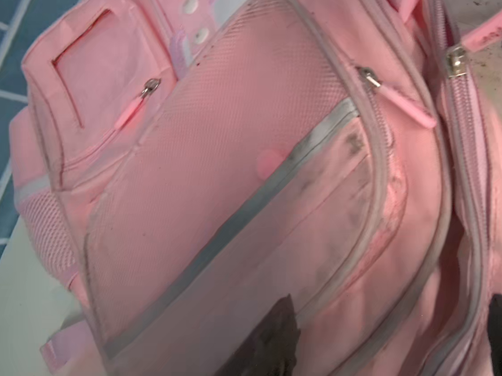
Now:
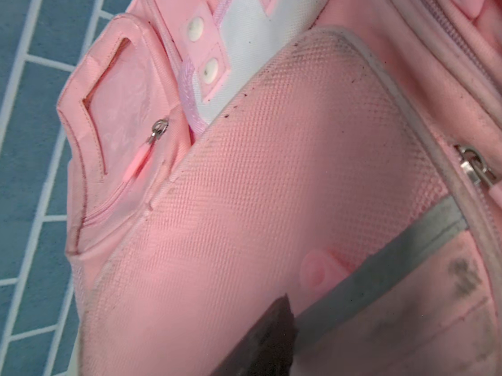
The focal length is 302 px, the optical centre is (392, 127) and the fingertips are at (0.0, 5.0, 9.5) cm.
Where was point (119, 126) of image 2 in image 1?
[96, 86]
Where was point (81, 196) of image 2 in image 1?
[57, 146]
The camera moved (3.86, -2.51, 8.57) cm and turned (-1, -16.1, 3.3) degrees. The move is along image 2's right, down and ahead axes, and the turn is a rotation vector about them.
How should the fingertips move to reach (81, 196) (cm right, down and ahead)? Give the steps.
In image 1: (57, 146)
Lens distortion: small
Without the rotation = (57, 146) rotated by (1, 16.1, -3.3) degrees = (206, 150)
Disparity in x = 206 − 81 = 125 px
Pixels from centre = 206 − 392 = -186 px
Depth = (focal length × move right − pixels from centre × move ahead) ÷ disparity = (302 × 3.86 − (-186) × 8.57) ÷ 125 = (1165.72 − (-1594.02)) ÷ 125 = 2759.74 ÷ 125 = 22.1 cm
Right of the camera ≈ -22.8 cm
Down from the camera ≈ 4.6 cm
Offset = (right, down, depth) − fingertips = (-22.8, 4.6, 22.1) − (0.0, 5.0, 9.5) = (-22.8, -0.4, 12.6) cm
Between the fingers? no
